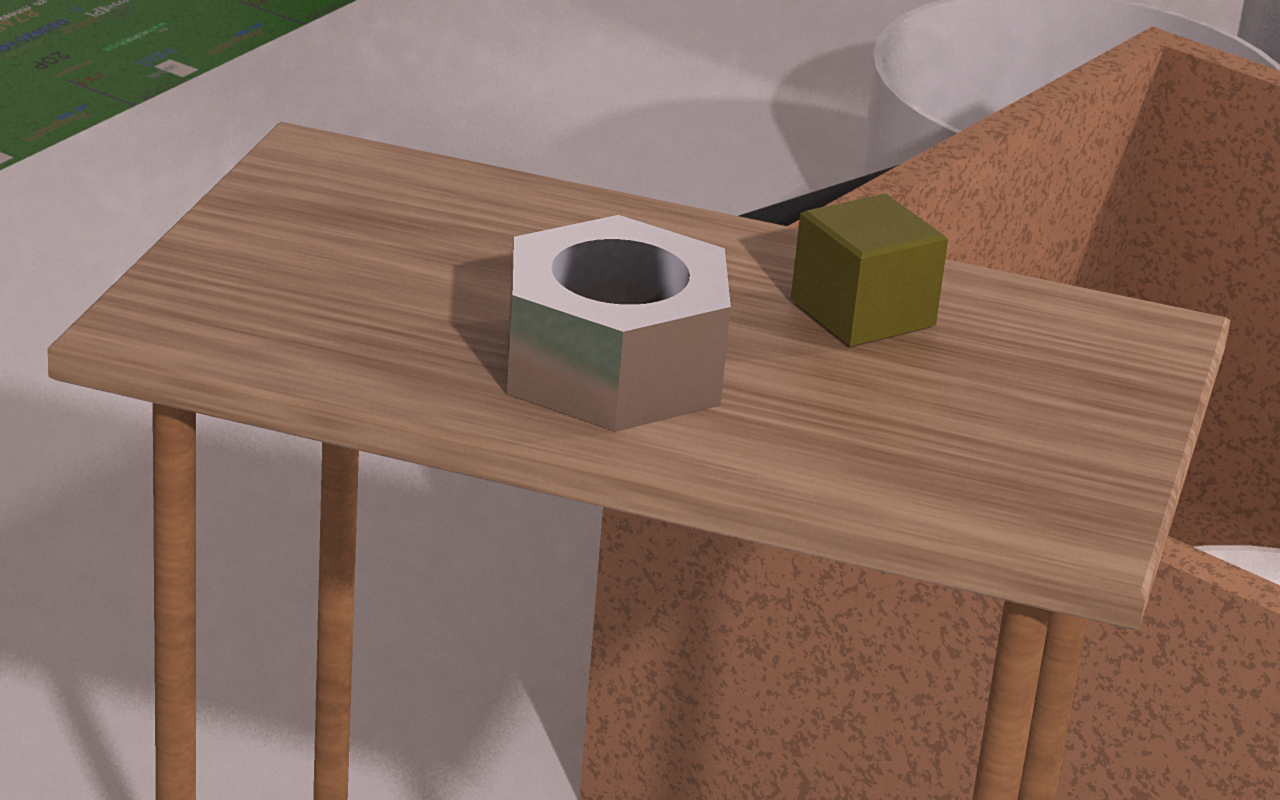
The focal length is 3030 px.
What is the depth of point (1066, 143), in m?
1.007
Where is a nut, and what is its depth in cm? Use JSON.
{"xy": [617, 343], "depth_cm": 52.5}
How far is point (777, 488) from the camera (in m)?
0.521
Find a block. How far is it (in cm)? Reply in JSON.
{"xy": [868, 269], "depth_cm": 55.8}
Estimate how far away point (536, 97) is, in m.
1.370
